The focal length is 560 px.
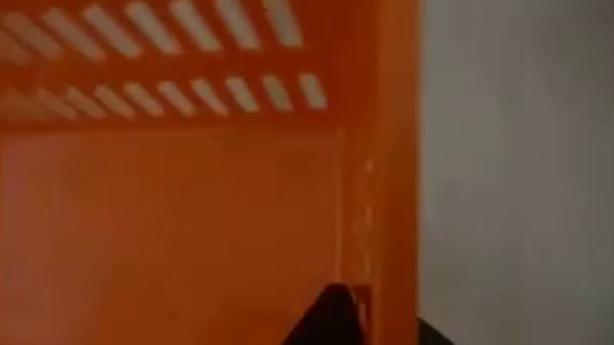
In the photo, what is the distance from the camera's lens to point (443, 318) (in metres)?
0.170

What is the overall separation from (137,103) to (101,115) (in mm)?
15

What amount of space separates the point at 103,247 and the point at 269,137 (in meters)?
0.056

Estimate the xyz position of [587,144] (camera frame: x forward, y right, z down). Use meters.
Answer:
(0.173, 0.086, -0.008)

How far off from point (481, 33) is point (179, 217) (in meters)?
0.112

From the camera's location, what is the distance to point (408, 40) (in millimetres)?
72

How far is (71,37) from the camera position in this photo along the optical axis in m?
0.109

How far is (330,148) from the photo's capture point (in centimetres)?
14.8

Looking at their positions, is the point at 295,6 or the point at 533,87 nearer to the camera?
the point at 295,6

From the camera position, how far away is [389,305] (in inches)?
2.63

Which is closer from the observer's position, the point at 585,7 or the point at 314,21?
the point at 314,21

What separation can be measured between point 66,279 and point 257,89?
79 millimetres

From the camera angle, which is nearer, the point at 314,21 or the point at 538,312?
the point at 314,21

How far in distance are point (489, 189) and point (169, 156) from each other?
0.319 feet

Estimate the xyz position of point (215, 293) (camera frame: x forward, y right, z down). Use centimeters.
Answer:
(14.8, -2.4, 3.3)

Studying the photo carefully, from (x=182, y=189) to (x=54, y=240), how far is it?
1.60 inches

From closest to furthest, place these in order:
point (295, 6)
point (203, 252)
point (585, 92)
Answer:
1. point (295, 6)
2. point (203, 252)
3. point (585, 92)

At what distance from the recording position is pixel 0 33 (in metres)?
0.109

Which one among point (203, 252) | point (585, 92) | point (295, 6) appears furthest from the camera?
point (585, 92)

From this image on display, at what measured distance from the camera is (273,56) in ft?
0.371

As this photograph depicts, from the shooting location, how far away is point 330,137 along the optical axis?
148 millimetres

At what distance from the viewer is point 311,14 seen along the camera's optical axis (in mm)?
97

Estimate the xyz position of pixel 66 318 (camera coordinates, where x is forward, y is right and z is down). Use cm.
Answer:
(15.4, -6.7, 4.1)
